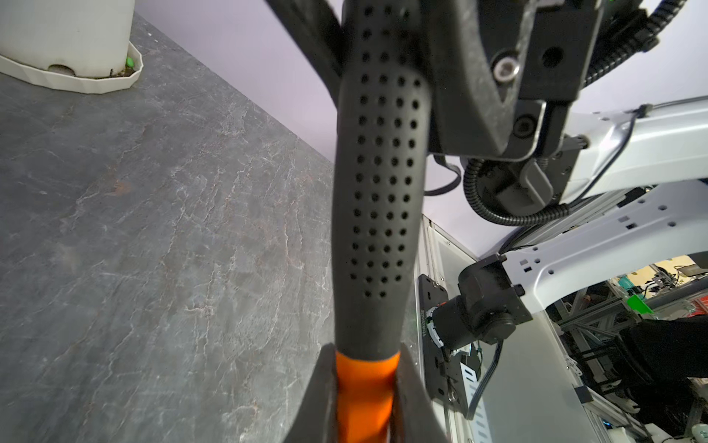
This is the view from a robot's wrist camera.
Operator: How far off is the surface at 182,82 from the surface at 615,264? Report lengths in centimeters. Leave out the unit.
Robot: 61.0
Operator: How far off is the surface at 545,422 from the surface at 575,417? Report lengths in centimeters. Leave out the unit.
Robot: 14.5
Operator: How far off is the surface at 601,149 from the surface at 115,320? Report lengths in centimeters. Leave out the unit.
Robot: 36.4
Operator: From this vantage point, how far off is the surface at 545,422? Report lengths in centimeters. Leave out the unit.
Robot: 43.5
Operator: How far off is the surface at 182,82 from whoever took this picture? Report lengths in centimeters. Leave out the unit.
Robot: 39.3
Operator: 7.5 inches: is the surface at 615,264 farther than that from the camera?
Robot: yes
